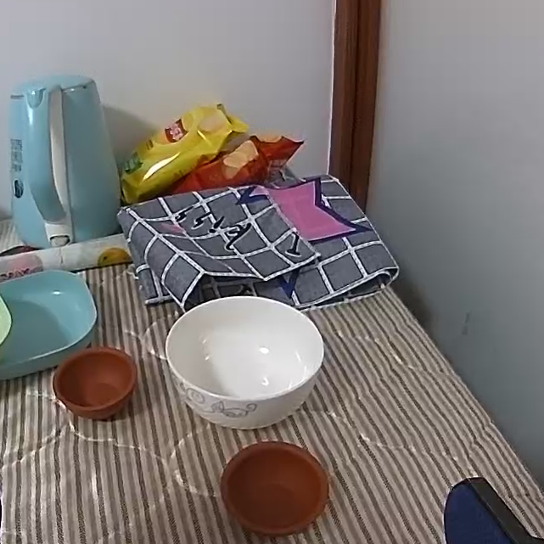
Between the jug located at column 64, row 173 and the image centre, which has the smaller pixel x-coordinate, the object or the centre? the object
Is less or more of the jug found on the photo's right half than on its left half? less
